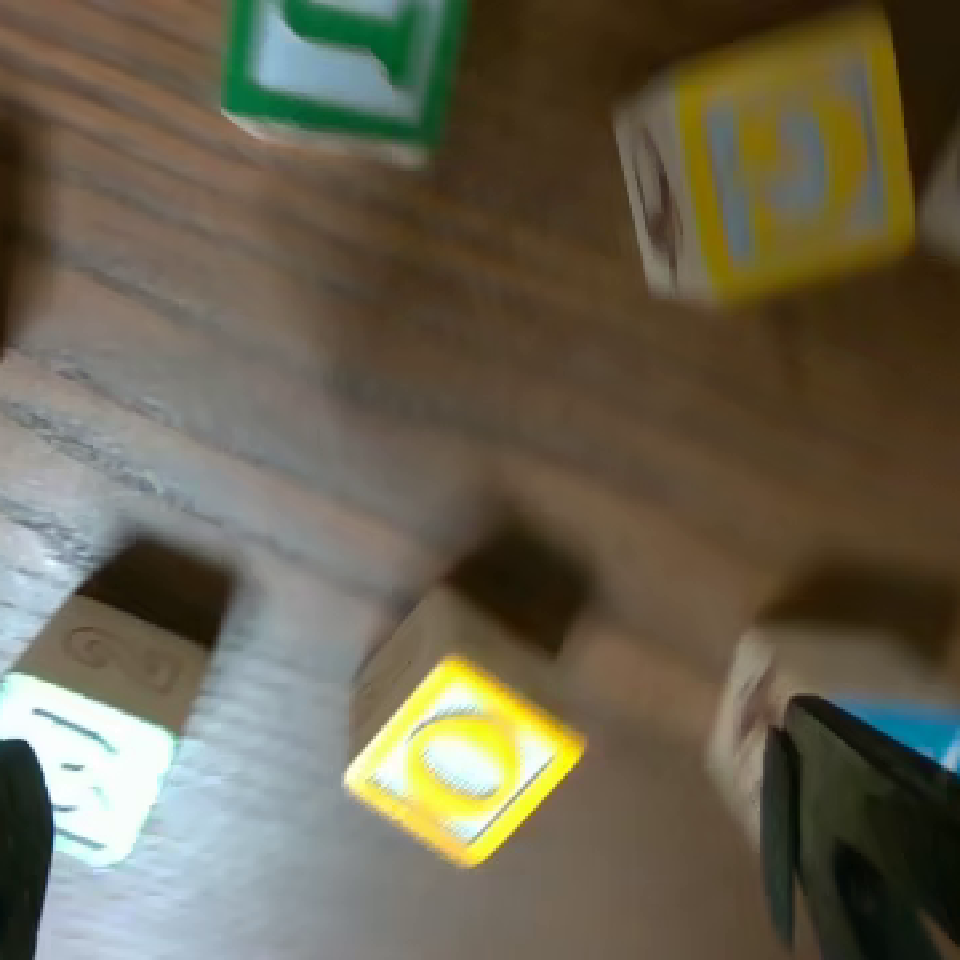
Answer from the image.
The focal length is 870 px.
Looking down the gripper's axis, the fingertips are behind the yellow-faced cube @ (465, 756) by 3.9 cm.
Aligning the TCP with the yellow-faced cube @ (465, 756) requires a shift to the right.
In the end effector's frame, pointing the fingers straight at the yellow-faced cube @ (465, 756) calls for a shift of 1.3 cm to the right and 3.0 cm down.
